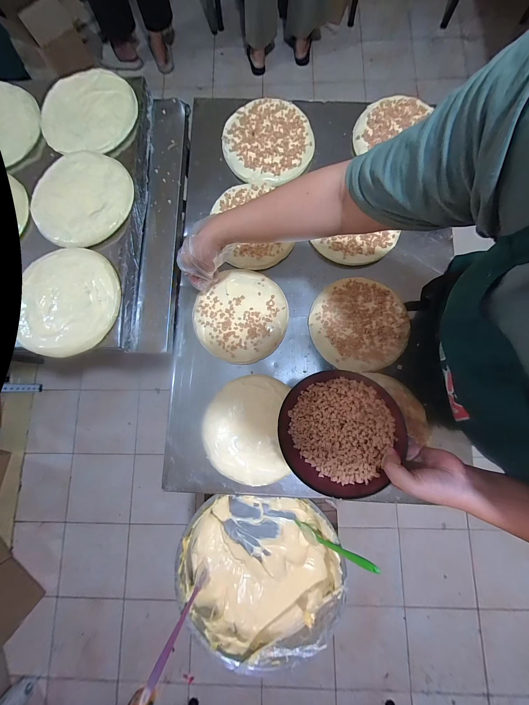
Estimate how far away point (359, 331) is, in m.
0.496
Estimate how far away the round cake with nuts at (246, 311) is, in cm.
52.0
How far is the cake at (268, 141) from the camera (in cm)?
56.0
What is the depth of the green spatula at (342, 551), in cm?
56.6
